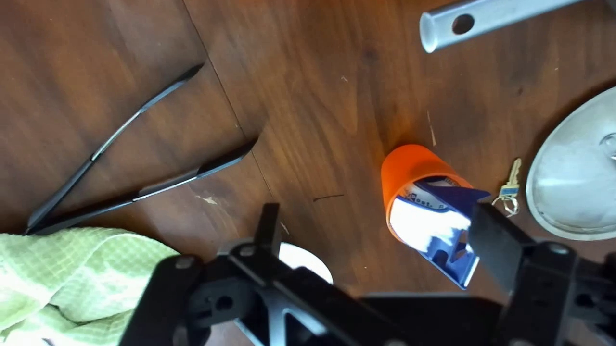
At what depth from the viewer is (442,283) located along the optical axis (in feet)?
1.49

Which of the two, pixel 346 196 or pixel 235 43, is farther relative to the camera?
pixel 346 196

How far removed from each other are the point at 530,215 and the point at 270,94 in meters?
0.32

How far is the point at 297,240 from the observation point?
1.357 ft

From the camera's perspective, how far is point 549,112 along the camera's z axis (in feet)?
1.12

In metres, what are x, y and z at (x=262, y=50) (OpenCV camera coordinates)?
(-0.043, -0.110, 0.309)

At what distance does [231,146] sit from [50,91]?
0.553ft

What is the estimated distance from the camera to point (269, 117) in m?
0.34

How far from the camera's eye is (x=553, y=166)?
0.37 m

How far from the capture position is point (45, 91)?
32.4 cm

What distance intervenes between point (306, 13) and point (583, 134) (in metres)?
0.29

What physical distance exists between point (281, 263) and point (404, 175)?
0.21m

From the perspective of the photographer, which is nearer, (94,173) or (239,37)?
(239,37)

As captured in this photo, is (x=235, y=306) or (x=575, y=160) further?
(x=575, y=160)

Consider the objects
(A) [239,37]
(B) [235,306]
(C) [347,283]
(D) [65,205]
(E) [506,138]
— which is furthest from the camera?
(C) [347,283]

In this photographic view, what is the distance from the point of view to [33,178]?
1.209ft

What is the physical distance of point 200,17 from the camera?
29.5 cm

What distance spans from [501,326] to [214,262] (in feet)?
0.28

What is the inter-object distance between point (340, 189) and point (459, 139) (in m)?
0.13

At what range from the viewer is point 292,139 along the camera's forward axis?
351 millimetres

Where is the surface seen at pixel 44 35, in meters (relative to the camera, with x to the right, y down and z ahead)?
(-0.226, -0.119, 0.301)

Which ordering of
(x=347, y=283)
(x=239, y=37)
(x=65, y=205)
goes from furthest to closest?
(x=347, y=283)
(x=65, y=205)
(x=239, y=37)

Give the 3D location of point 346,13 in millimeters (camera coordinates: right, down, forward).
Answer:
(30, -136, 295)
